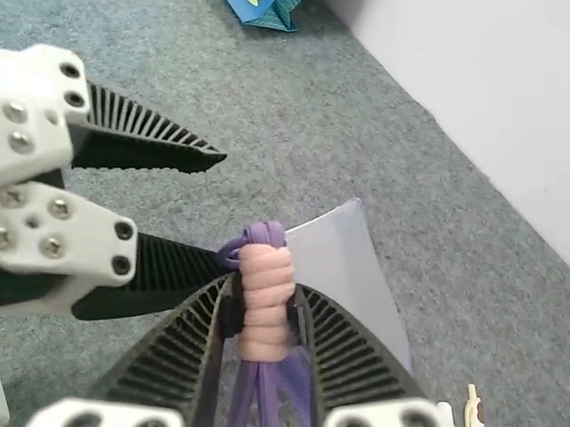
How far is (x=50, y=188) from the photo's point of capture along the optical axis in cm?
10.1

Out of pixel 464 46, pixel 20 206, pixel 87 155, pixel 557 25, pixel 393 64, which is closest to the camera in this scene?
pixel 20 206

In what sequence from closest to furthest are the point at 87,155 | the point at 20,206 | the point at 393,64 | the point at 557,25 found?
the point at 20,206
the point at 87,155
the point at 557,25
the point at 393,64

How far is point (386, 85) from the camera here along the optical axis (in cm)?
52.7

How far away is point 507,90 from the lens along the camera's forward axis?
0.431 metres

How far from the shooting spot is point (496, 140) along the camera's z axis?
46.0 centimetres

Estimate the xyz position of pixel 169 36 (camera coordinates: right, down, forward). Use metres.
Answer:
(-0.144, -0.205, 0.467)

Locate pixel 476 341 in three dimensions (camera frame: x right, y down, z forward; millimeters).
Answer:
(162, 113, 357)

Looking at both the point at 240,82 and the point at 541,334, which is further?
the point at 240,82

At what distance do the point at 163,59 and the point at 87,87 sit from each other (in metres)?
0.350

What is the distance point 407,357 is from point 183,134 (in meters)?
0.267

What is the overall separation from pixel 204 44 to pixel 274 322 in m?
0.445

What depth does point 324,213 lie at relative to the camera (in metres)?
0.390

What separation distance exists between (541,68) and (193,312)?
0.435m

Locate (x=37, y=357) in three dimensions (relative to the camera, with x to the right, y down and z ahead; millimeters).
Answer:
(-168, 94, 264)

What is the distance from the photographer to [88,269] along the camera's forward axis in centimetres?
10.3

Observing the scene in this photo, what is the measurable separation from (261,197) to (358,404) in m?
0.311

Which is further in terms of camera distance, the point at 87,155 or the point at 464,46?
the point at 464,46

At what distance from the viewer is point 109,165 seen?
0.147 m

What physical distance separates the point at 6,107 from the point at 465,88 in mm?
473

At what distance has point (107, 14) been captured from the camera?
1.505ft

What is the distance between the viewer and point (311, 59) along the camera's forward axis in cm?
51.6
